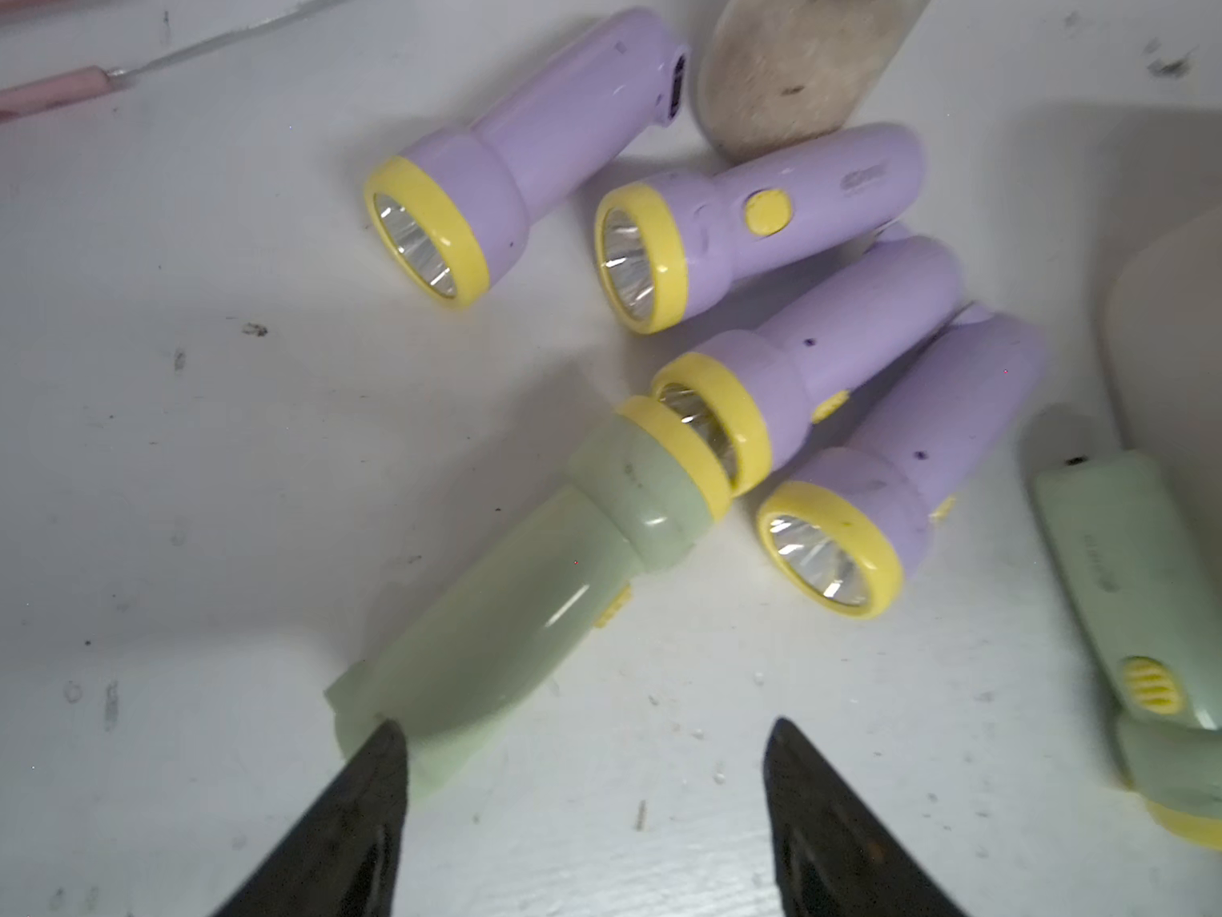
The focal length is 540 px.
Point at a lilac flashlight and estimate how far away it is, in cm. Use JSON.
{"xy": [459, 198], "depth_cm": 15.1}
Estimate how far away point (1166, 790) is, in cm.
18.2
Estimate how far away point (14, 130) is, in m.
0.175
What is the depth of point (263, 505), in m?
0.168
